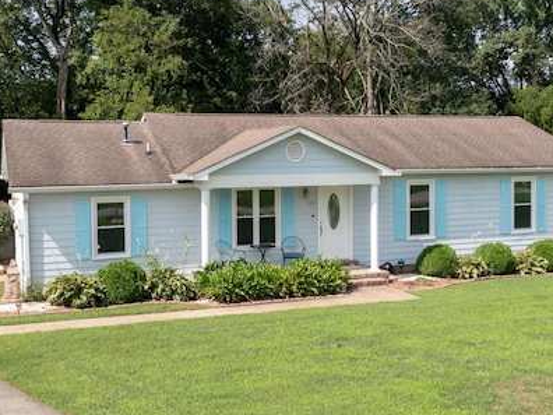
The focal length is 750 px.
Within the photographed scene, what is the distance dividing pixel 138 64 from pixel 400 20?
12173 millimetres

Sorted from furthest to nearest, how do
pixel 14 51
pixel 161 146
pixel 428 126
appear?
pixel 14 51 > pixel 428 126 > pixel 161 146

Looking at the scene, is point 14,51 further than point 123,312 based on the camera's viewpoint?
Yes

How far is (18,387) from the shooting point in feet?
30.3

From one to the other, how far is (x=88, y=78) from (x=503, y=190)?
2097cm

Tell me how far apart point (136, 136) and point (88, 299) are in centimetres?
541

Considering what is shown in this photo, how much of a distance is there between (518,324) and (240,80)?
78.0 feet

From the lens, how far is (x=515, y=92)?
38.5 m

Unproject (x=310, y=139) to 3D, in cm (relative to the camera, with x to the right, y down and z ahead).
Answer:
(77, -153, 1672)

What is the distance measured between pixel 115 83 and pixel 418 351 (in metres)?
23.7

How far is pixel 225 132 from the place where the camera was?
769 inches

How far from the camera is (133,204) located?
1650cm

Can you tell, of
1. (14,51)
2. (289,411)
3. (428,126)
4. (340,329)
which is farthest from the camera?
(14,51)

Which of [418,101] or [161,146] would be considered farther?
[418,101]

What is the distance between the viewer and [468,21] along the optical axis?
37.4m

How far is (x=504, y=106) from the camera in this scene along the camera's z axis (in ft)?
136

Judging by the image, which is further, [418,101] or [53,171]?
[418,101]

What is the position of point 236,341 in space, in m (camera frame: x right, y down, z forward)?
(-0.59, 2.01, 11.28)

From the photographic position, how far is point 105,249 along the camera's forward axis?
645 inches

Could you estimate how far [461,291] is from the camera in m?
15.9

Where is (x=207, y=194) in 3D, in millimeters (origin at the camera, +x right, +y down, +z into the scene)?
(-1486, -271, 16224)

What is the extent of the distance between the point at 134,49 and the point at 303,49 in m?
8.11

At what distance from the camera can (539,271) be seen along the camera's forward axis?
739 inches
